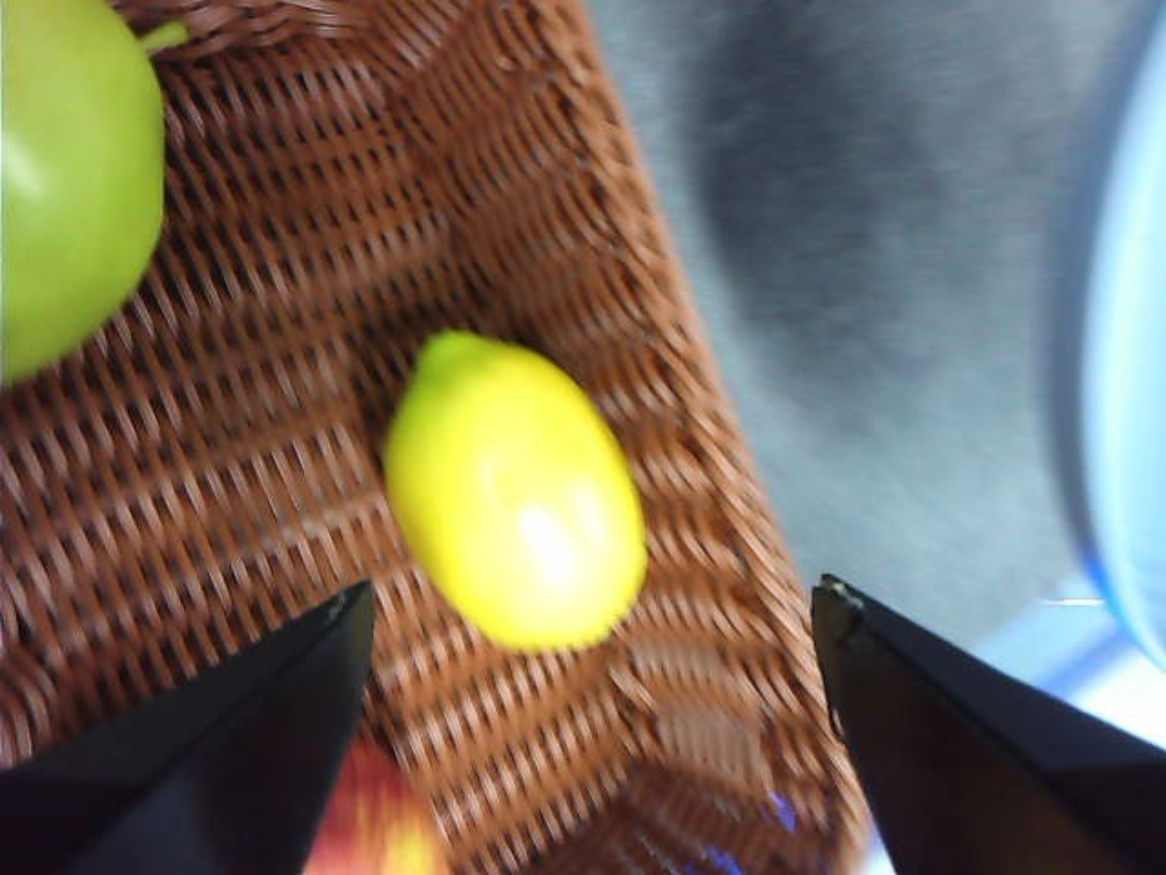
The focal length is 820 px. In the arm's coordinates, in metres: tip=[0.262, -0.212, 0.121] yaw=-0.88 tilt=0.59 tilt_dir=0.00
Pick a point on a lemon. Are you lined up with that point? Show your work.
Lemon: at (514, 494)
Where the gripper would land: (501, 580)
Offset right in the picture ≈ 0.001 m
Offset up in the picture ≈ 0.019 m
Picture right, in the arm's axes = (cos(yaw), sin(yaw)) = (cos(-0.88), sin(-0.88)) = (0.637, -0.771)
Picture up, in the arm's axes = (-sin(yaw), cos(yaw)) = (0.771, 0.637)
Move = offset right × picture right + offset up × picture up = 0.001 × (0.637, -0.771) + 0.019 × (0.771, 0.637) = (0.015, 0.011) m
New position = tip + move = (0.262, -0.212) + (0.015, 0.011) = (0.277, -0.201) m
Distance to move = √(0.015² + 0.011²) = 0.019 m
Lined up (within 0.02 m)? 0.019 < 0.02, so yes
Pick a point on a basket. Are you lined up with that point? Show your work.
Basket: at (276, 365)
Where the gripper would land: (501, 580)
Offset right in the picture ≈ -0.046 m
Offset up in the picture ≈ 0.052 m
Picture right, in the arm's axes = (cos(yaw), sin(yaw)) = (cos(-0.88), sin(-0.88)) = (0.637, -0.771)
Picture up, in the arm's axes = (-sin(yaw), cos(yaw)) = (0.771, 0.637)
Move = offset right × picture right + offset up × picture up = -0.046 × (0.637, -0.771) + 0.052 × (0.771, 0.637) = (0.011, 0.069) m
New position = tip + move = (0.262, -0.212) + (0.011, 0.069) = (0.273, -0.143) m
Distance to move = √(0.011² + 0.069²) = 0.070 m
Lined up (within 0.02 m)? 0.070 ≥ 0.02, so no
